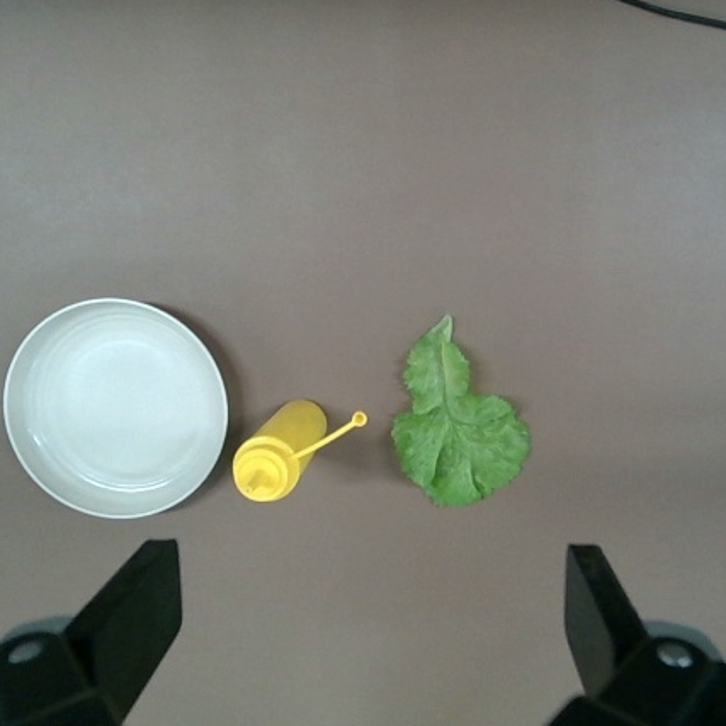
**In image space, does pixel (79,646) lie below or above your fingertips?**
below

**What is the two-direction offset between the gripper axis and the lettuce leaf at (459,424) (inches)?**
1.9 inches to the right, 3.2 inches down

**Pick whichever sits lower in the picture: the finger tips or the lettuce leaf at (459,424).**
the finger tips

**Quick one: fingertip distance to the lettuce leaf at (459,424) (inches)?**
16.9 inches

